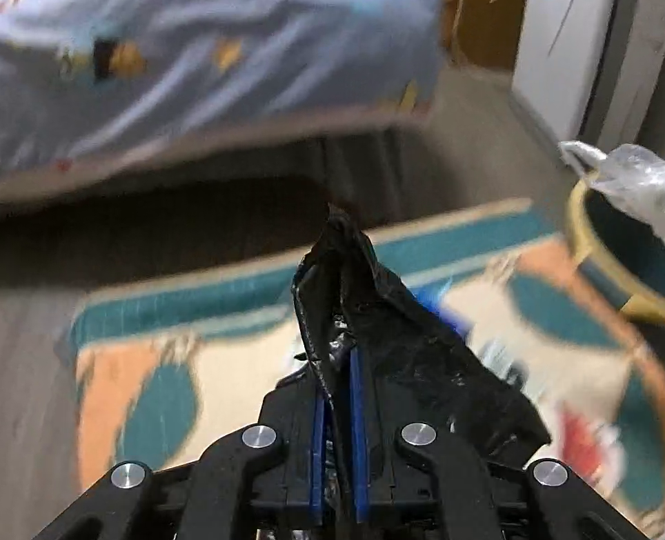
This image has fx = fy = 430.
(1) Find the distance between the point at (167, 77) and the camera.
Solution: 20.0 inches
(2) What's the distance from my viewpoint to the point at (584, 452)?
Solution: 9.9 inches
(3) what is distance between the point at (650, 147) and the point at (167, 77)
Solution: 45.6 inches
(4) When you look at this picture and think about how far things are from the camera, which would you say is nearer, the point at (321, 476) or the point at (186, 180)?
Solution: the point at (321, 476)
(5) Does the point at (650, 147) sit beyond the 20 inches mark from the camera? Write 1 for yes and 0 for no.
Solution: 1
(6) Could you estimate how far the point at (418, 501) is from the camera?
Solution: 2.5 inches
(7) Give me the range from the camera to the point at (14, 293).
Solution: 27.1 inches
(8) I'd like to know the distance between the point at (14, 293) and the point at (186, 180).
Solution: 17.9 inches
